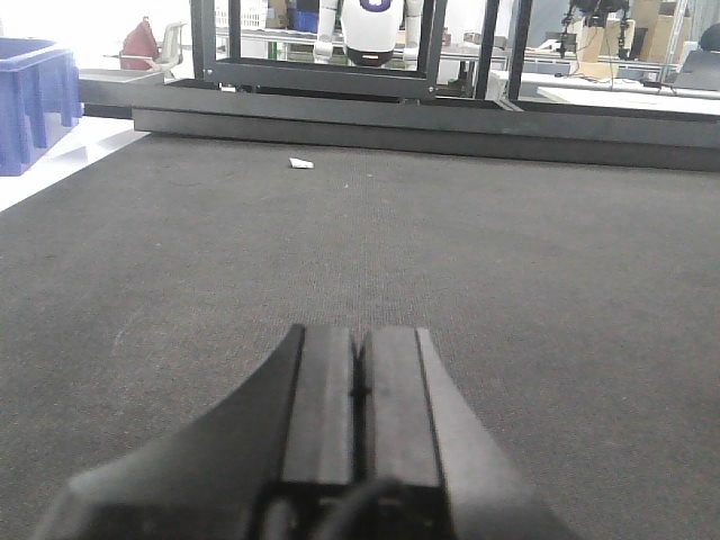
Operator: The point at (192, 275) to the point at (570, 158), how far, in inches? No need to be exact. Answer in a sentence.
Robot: The Euclidean distance from the point at (192, 275) to the point at (570, 158) measures 28 inches.
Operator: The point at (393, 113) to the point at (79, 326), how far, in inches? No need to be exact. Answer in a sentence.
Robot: The Euclidean distance from the point at (393, 113) to the point at (79, 326) measures 26 inches.
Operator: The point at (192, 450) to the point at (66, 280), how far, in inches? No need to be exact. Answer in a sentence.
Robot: The Euclidean distance from the point at (192, 450) to the point at (66, 280) measures 17 inches.
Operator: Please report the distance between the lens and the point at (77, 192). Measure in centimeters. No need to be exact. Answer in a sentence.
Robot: In this image, the depth of the point at (77, 192) is roughly 66 centimeters.
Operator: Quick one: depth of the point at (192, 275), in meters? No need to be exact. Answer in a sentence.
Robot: In camera coordinates, the point at (192, 275) has a depth of 0.47 meters.
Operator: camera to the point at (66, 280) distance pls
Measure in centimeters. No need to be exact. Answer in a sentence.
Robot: Measured from the camera, the point at (66, 280) is 45 centimeters away.
